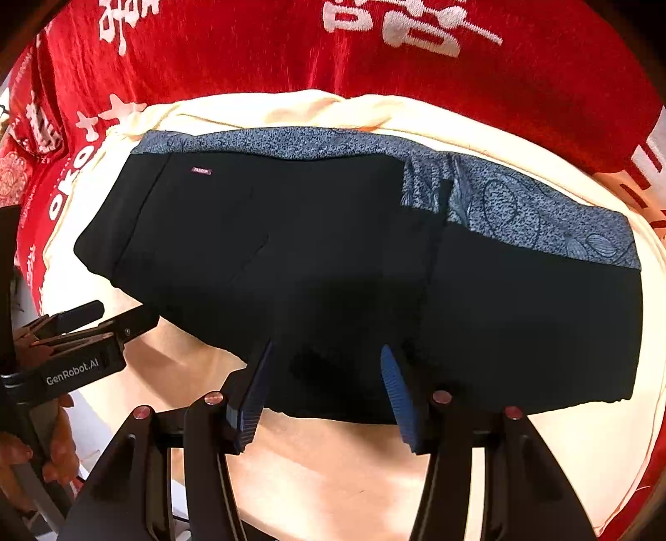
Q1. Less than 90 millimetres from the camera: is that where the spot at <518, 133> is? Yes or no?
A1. No

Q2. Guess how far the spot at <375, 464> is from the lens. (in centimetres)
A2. 15.2 centimetres

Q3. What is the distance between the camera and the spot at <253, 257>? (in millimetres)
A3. 204 millimetres

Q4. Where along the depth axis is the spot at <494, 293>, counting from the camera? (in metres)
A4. 0.155 metres

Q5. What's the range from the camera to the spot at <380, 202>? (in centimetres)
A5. 18.5 centimetres

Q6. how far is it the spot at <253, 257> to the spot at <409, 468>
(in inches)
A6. 8.2 inches

